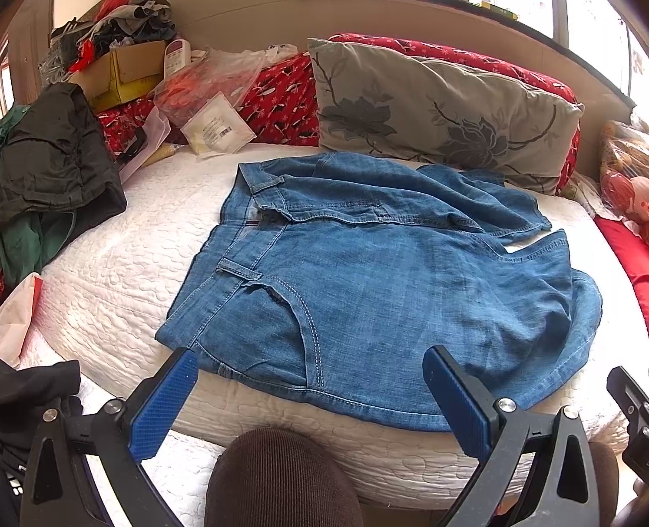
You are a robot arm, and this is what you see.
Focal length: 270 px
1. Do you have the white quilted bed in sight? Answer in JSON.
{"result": true}
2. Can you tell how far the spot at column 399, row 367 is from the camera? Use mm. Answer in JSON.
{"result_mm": 208}
